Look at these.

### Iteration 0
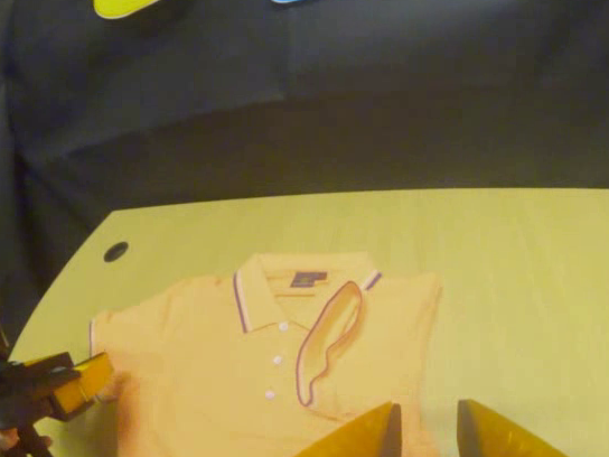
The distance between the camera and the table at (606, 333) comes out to 25.1 cm.
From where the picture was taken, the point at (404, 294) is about 37.5 cm away.
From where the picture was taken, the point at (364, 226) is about 51.0 cm away.
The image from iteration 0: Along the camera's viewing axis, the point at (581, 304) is 29.3 cm out.

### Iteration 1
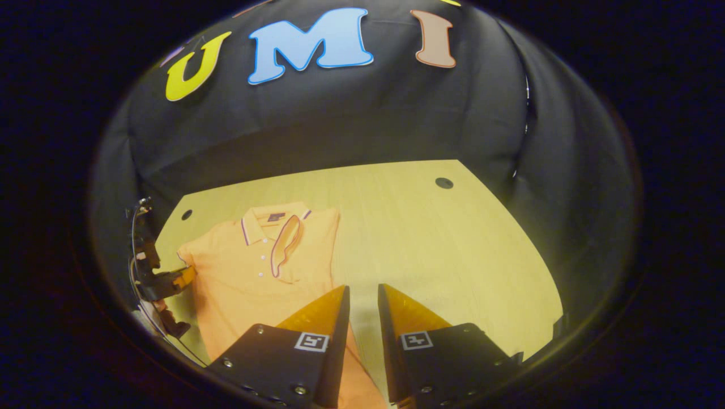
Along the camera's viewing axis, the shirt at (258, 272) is 29.2 cm out.
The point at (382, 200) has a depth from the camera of 45.6 cm.

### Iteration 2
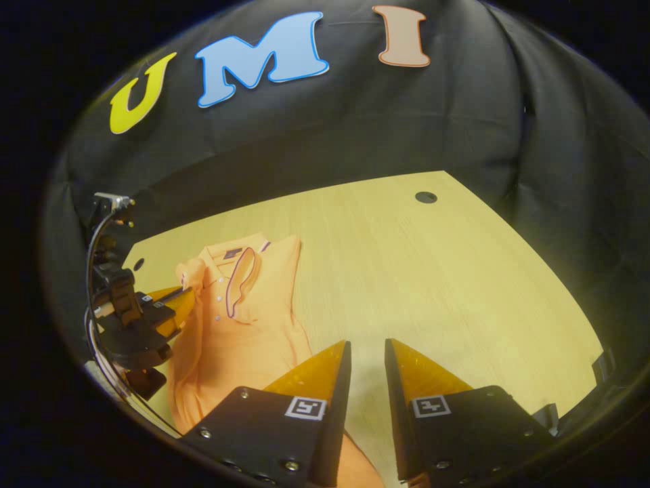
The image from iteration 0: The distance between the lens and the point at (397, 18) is 40.3 cm.
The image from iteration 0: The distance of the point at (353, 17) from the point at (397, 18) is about 6.2 cm.

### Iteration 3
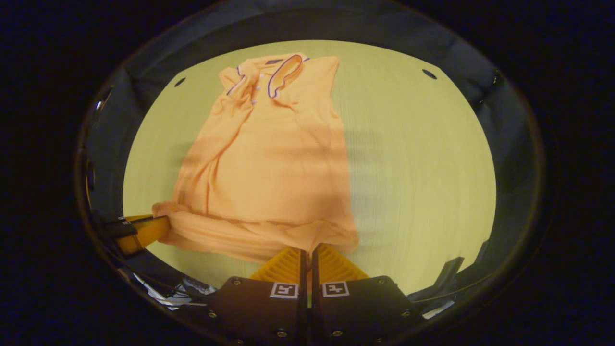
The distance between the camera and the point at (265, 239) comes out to 17.9 cm.
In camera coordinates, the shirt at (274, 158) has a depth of 22.2 cm.
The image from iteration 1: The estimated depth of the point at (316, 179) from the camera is 54.2 cm.
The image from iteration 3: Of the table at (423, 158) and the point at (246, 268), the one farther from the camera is the table at (423, 158).
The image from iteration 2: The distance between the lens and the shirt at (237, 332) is 30.3 cm.
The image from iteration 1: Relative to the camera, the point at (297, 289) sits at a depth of 27.7 cm.
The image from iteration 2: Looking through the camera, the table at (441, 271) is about 31.6 cm away.
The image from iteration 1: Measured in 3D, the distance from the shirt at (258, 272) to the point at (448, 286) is 35.9 cm.
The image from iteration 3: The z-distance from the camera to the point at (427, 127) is 21.9 cm.
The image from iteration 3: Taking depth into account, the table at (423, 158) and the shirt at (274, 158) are 24.6 cm apart.
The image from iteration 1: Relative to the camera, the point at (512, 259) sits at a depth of 28.5 cm.
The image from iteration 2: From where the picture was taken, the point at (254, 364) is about 25.8 cm away.
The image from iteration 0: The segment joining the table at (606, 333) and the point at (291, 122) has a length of 53.2 cm.
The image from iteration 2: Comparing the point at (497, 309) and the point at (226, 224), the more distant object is the point at (226, 224).
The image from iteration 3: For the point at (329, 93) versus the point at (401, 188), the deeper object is the point at (329, 93).
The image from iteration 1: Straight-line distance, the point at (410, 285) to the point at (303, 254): 21.3 cm.
